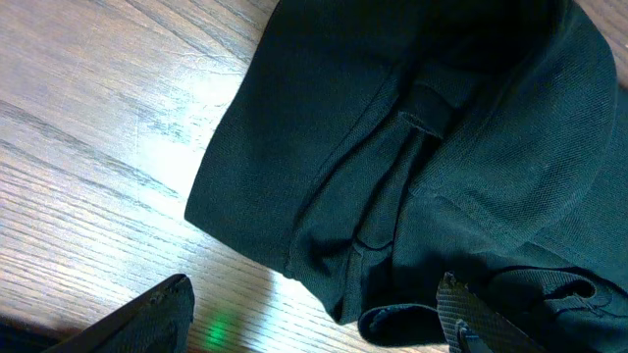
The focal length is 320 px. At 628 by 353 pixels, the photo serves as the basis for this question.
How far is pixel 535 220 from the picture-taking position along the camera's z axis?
0.137m

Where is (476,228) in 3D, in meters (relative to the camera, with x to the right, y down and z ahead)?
(0.075, 0.024, 0.149)

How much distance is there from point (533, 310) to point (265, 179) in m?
0.166

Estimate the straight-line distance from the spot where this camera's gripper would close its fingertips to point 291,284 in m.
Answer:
0.109

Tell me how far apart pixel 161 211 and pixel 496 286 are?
191mm

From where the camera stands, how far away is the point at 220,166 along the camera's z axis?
0.523ft

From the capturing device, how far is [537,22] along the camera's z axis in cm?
12.4

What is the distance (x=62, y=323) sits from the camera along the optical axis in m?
0.200

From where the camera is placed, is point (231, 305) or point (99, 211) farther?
point (231, 305)

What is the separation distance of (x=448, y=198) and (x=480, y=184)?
1.4 centimetres

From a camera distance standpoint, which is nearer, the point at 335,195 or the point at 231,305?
the point at 335,195

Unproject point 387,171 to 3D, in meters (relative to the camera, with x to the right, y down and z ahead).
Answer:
(0.035, -0.003, 0.158)

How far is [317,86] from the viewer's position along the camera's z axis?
0.147m

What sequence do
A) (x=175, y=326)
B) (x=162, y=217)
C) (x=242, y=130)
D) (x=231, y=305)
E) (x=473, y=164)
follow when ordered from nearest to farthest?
(x=175, y=326) → (x=473, y=164) → (x=242, y=130) → (x=162, y=217) → (x=231, y=305)

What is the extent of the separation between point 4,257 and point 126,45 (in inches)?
5.72

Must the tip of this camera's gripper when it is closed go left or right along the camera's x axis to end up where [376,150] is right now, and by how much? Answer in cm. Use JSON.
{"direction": "right", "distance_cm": 3.0}

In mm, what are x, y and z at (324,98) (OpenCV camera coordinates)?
(4, -36, 148)

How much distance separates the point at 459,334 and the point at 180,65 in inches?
6.00

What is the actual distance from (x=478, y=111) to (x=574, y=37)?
0.140 ft

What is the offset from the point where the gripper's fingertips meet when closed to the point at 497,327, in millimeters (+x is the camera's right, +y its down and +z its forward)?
(39, -2, -29)

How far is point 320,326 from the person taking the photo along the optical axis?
21.2 centimetres

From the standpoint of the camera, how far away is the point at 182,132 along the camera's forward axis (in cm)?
16.0

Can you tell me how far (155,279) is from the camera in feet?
0.630

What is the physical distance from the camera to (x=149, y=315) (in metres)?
0.071

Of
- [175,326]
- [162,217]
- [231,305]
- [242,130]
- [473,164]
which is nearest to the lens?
[175,326]

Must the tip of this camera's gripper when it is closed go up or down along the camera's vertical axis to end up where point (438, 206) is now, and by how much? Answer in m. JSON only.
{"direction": "up", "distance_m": 0.020}
